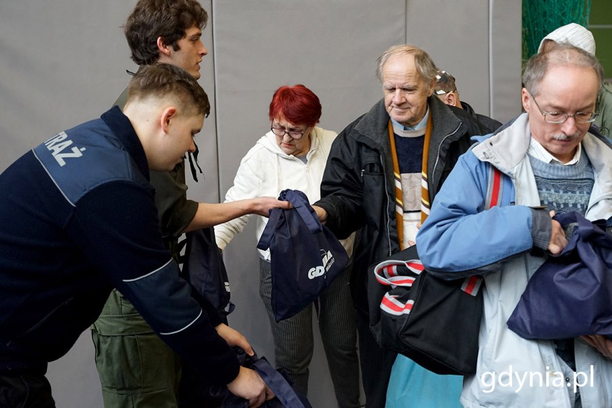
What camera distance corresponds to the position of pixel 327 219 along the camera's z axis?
7.98 ft

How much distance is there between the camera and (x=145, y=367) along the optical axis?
216cm

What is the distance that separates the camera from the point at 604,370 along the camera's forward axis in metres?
1.55

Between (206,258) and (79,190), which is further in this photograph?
(206,258)

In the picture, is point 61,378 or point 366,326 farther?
point 61,378

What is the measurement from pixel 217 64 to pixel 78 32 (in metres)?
0.72

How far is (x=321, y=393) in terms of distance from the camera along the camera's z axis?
12.4 ft

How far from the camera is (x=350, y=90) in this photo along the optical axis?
12.4 feet

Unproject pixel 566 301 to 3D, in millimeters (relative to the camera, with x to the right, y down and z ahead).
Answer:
(591, 222, 1470)

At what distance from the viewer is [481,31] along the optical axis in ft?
13.3

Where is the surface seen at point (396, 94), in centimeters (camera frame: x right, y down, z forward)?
(35, -42, 246)

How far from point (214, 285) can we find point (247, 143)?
4.74ft

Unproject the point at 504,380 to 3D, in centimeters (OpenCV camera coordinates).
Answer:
(47, 42, 154)

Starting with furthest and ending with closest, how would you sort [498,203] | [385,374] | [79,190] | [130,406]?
[385,374] > [130,406] > [498,203] > [79,190]

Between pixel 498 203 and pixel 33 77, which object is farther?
pixel 33 77

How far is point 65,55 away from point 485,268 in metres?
2.55

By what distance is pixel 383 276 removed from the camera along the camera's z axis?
1.88 meters

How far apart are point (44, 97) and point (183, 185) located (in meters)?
1.53

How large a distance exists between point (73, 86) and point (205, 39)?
73 centimetres

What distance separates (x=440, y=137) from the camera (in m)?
2.45

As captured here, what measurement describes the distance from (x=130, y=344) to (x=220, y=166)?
5.16 ft

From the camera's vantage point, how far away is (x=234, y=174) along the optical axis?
11.7ft

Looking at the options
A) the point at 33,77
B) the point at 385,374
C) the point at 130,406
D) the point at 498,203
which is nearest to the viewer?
the point at 498,203
